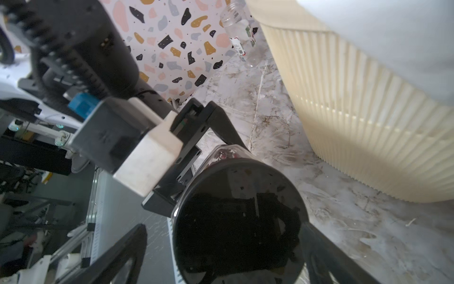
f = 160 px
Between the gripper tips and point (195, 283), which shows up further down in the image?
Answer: Point (195, 283) is further down in the image.
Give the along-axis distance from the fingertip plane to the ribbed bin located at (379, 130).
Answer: 56 mm more.
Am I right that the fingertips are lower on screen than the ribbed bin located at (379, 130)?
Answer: Yes.
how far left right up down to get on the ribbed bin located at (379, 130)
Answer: Just 124 mm right and 38 mm up.
